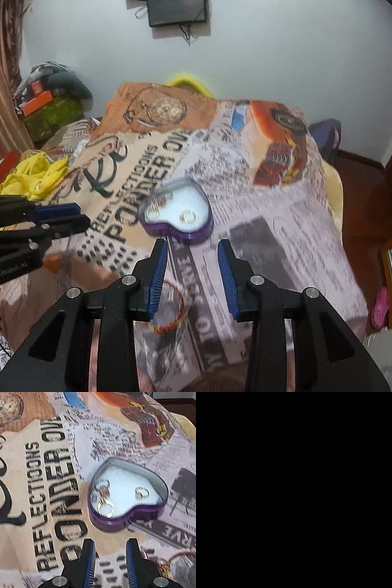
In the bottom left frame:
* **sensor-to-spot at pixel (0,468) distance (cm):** 27
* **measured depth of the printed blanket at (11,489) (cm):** 25
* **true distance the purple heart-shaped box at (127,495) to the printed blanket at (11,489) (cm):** 16
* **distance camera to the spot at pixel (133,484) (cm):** 25
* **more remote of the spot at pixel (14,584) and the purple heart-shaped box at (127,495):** purple heart-shaped box at (127,495)
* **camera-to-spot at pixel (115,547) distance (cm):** 22
